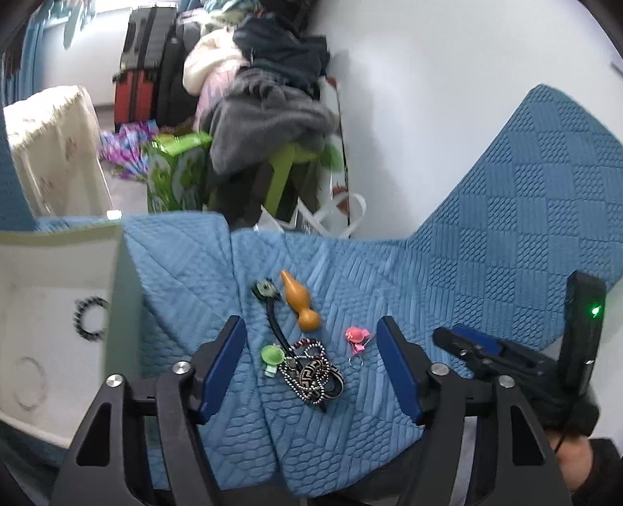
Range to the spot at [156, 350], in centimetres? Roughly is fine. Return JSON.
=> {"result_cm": 20}
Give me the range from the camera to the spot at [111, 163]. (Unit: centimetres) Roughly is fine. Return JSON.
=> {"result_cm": 85}
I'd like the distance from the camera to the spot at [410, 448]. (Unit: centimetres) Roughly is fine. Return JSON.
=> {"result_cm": 22}
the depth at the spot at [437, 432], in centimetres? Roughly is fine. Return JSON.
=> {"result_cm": 5}
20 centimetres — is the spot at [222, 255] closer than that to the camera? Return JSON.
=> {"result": false}
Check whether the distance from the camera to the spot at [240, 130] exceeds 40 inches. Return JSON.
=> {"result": false}
